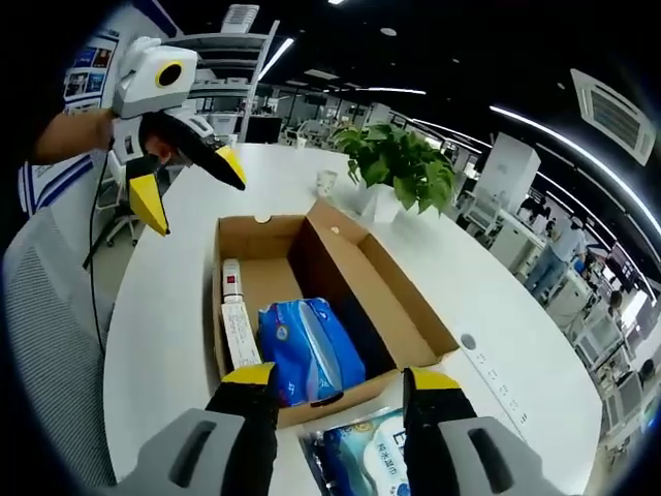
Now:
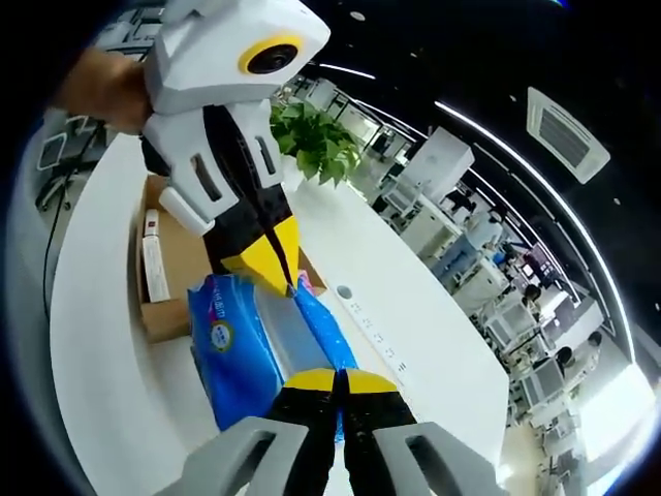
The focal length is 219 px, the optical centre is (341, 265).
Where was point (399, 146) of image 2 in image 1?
[464, 159]
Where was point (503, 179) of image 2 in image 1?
[571, 176]
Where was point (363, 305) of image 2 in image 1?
[486, 354]
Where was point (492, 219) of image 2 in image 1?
[573, 225]
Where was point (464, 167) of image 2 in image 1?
[533, 172]
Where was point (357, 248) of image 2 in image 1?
[468, 283]
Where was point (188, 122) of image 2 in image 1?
moved
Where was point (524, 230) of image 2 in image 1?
[598, 229]
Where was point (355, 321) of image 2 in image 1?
[482, 375]
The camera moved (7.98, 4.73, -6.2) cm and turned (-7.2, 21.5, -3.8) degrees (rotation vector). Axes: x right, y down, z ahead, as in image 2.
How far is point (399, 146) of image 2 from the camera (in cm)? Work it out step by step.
Same point in image 1: (464, 159)
Lens distortion: too large to triangulate
Estimated depth ~ 526.8 cm
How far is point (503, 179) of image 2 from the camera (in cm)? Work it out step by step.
Same point in image 1: (571, 176)
Lens distortion: too large to triangulate
Estimated depth ~ 417.4 cm
